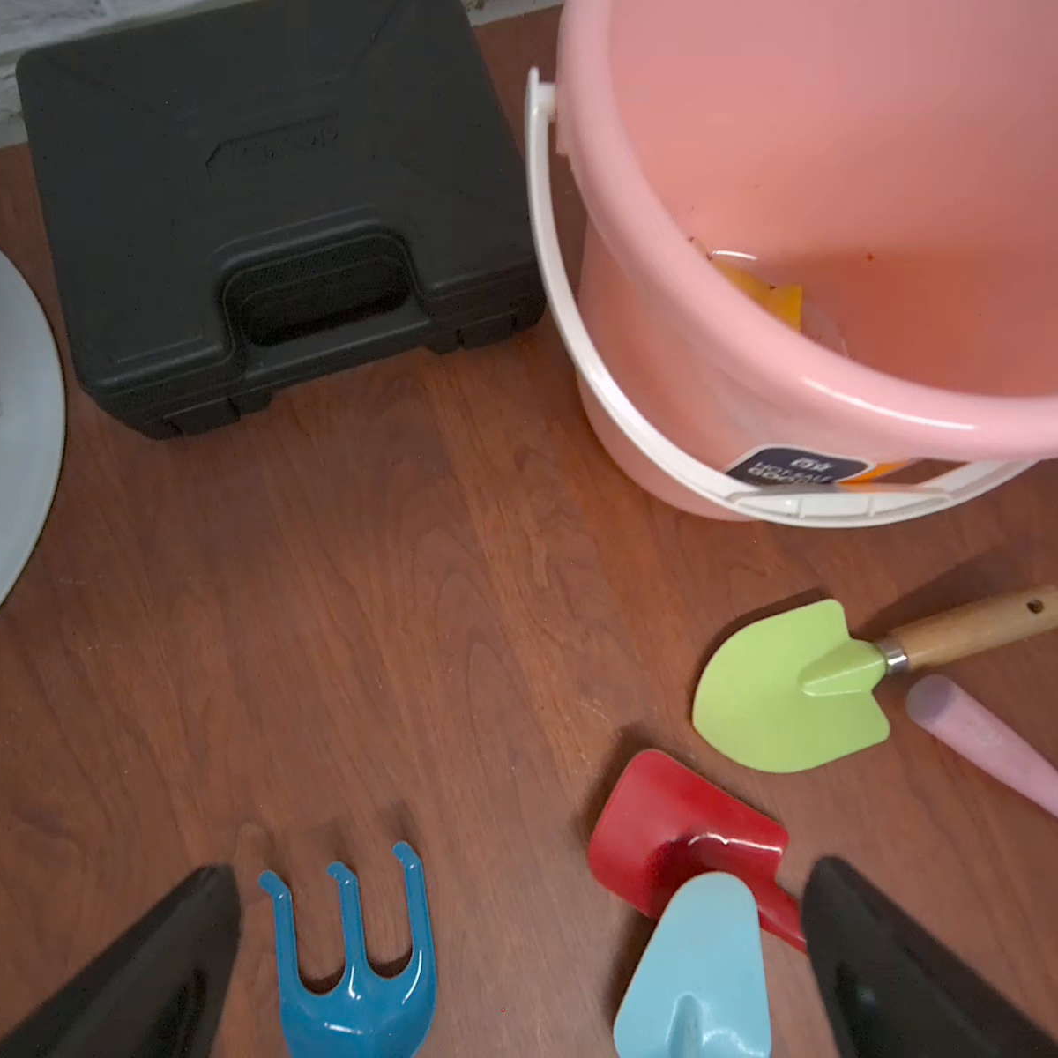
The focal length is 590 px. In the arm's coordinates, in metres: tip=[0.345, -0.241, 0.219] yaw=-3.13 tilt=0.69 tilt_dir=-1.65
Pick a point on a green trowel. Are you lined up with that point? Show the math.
Green trowel: at (786, 707)
Going straight down, the gripper lands at: (497, 742)
Error right in the picture ≈ 0.154 m
Error up in the picture ≈ 0.015 m
Picture right, in the arm's axes = (cos(yaw), sin(yaw)) = (cos(-3.13), sin(-3.13)) = (-1.000, -0.012)
Picture up, in the arm's axes = (-sin(yaw), cos(yaw)) = (0.012, -1.000)
Move = error right × picture right + error up × picture up = 0.154 × (-1.000, -0.012) + 0.015 × (0.012, -1.000) = (-0.154, -0.017) m
Target = tip + move = (0.345, -0.241) + (-0.154, -0.017) = (0.191, -0.258) m
Length of the move = √((-0.154)² + (-0.017)²) = 0.155 m
Lined up (within 0.02 m)? 0.155 ≥ 0.02, so no
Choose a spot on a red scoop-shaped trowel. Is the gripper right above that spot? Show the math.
Red scoop-shaped trowel: at (674, 828)
Going straight down, the gripper lands at: (497, 742)
Error right in the picture ≈ 0.090 m
Error up in the picture ≈ -0.039 m
Picture right, in the arm's axes = (cos(yaw), sin(yaw)) = (cos(-3.13), sin(-3.13)) = (-1.000, -0.012)
Picture up, in the arm's axes = (-sin(yaw), cos(yaw)) = (0.012, -1.000)
Move = error right × picture right + error up × picture up = 0.090 × (-1.000, -0.012) + (-0.039) × (0.012, -1.000) = (-0.090, 0.038) m
Target = tip + move = (0.345, -0.241) + (-0.090, 0.038) = (0.255, -0.203) m
Length of the move = √((-0.090)² + 0.038²) = 0.098 m
Lined up (within 0.02 m)? 0.098 ≥ 0.02, so no
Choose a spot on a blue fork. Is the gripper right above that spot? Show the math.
Blue fork: at (369, 1019)
Going straight down, the gripper lands at: (497, 742)
Error right in the picture ≈ -0.059 m
Error up in the picture ≈ -0.115 m
Picture right, in the arm's axes = (cos(yaw), sin(yaw)) = (cos(-3.13), sin(-3.13)) = (-1.000, -0.012)
Picture up, in the arm's axes = (-sin(yaw), cos(yaw)) = (0.012, -1.000)
Move = error right × picture right + error up × picture up = -0.059 × (-1.000, -0.012) + (-0.115) × (0.012, -1.000) = (0.058, 0.116) m
Target = tip + move = (0.345, -0.241) + (0.058, 0.116) = (0.403, -0.125) m
Length of the move = √(0.058² + 0.116²) = 0.130 m
Lined up (within 0.02 m)? 0.130 ≥ 0.02, so no
